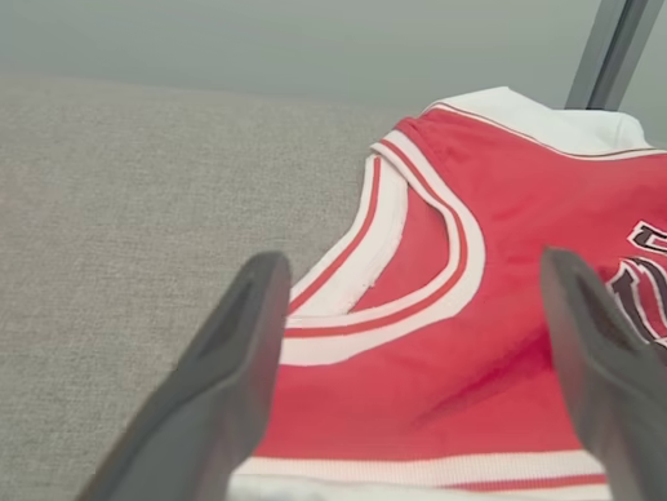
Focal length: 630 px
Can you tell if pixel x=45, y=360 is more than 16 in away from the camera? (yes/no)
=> No
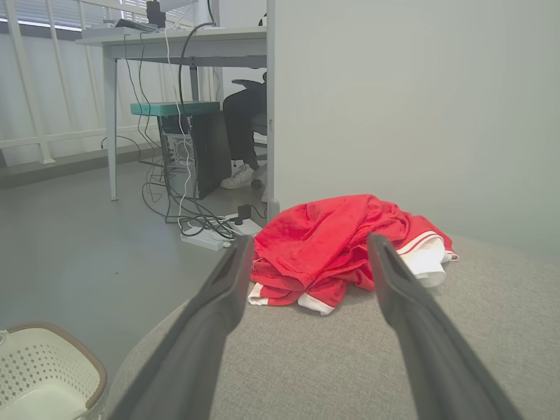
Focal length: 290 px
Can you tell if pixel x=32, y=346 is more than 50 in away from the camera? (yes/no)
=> No
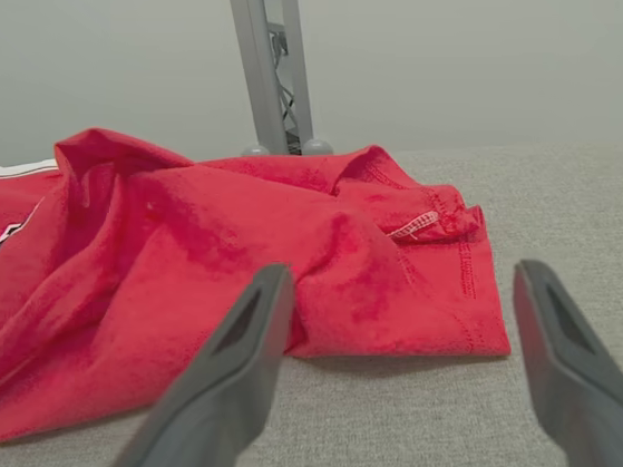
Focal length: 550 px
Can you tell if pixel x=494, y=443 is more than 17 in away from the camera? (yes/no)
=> No
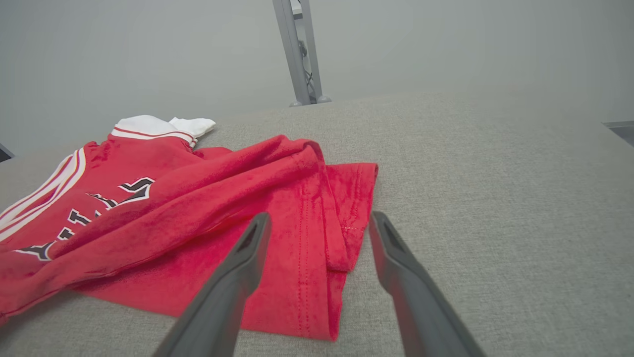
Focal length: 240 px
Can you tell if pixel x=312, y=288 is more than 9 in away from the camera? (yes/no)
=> No
